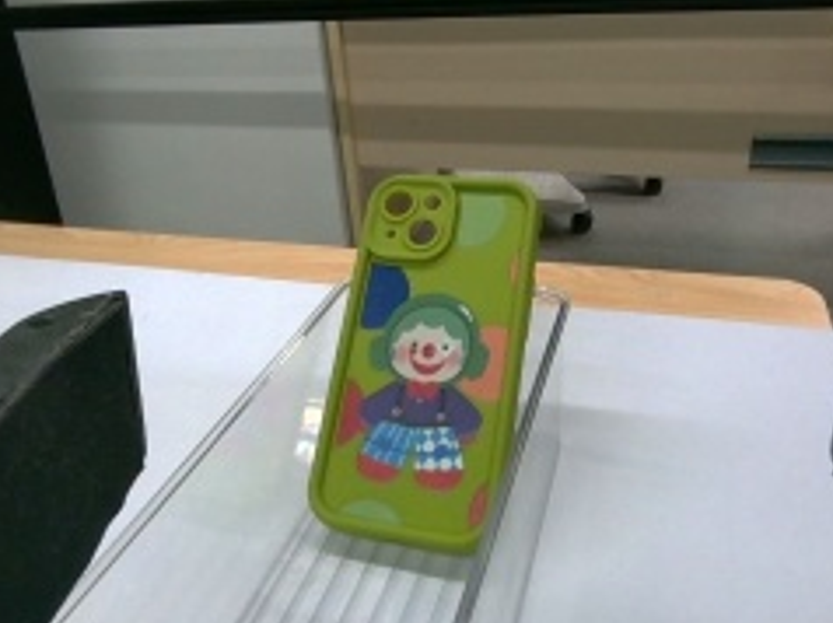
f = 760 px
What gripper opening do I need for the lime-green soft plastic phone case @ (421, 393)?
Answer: Roughly 0.08 m.
